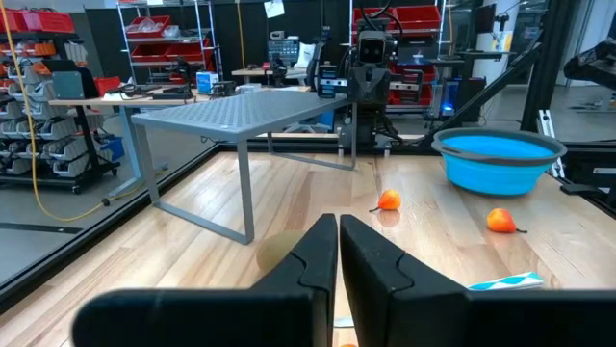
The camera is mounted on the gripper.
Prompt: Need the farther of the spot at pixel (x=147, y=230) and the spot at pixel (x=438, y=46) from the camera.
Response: The spot at pixel (x=438, y=46)

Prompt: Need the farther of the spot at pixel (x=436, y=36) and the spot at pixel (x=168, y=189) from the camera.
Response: The spot at pixel (x=436, y=36)

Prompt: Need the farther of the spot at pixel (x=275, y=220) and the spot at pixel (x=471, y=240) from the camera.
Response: The spot at pixel (x=275, y=220)

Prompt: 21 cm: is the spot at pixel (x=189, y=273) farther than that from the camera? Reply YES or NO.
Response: YES

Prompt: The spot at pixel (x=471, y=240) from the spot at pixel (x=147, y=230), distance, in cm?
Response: Approx. 45.6 cm

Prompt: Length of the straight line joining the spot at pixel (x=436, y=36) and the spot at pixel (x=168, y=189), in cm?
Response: Approx. 415.2 cm

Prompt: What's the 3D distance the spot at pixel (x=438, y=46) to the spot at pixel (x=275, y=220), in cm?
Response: Approx. 411.1 cm

